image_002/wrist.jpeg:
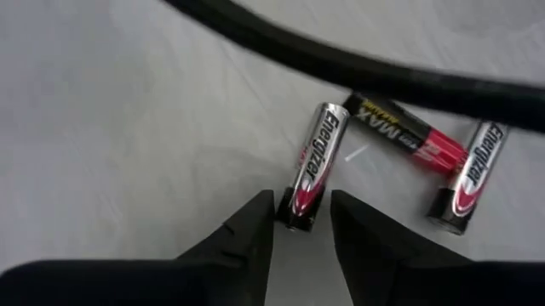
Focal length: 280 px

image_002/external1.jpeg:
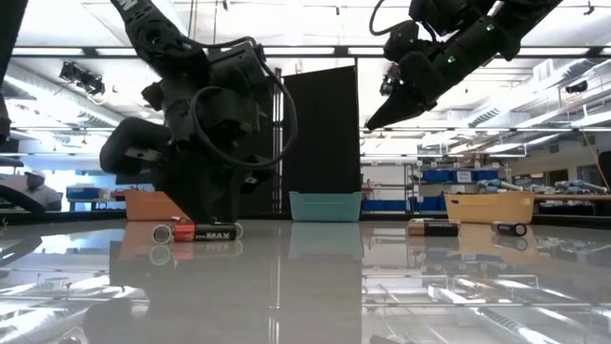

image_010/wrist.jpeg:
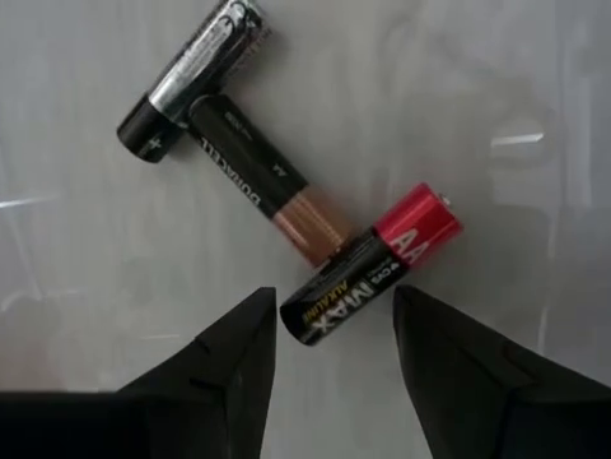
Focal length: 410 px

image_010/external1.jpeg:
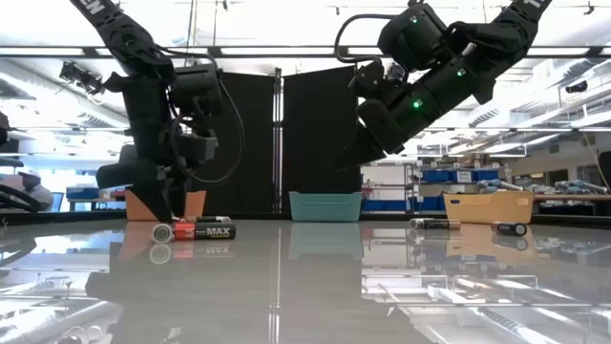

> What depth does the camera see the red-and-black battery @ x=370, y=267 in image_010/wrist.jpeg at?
The red-and-black battery @ x=370, y=267 in image_010/wrist.jpeg sits 9.5 centimeters from the camera.
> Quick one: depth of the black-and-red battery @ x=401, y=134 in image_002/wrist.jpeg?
The black-and-red battery @ x=401, y=134 in image_002/wrist.jpeg lies at roughly 10.4 centimeters from the camera.
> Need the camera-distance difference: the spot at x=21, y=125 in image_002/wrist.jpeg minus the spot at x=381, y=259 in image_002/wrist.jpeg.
Taking the spot at x=381, y=259 in image_002/wrist.jpeg as the reference, the spot at x=21, y=125 in image_002/wrist.jpeg is farther away by 4.3 centimeters.
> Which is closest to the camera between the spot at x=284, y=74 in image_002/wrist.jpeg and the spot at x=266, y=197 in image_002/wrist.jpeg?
In the comparison between the spot at x=284, y=74 in image_002/wrist.jpeg and the spot at x=266, y=197 in image_002/wrist.jpeg, the closer to the camera is the spot at x=266, y=197 in image_002/wrist.jpeg.
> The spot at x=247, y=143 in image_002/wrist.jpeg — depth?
The depth of the spot at x=247, y=143 in image_002/wrist.jpeg is 11.3 centimeters.
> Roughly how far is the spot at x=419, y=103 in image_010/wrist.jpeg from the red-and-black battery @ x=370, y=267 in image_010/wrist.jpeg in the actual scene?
A string stretched from the spot at x=419, y=103 in image_010/wrist.jpeg to the red-and-black battery @ x=370, y=267 in image_010/wrist.jpeg would measure 4.1 centimeters.
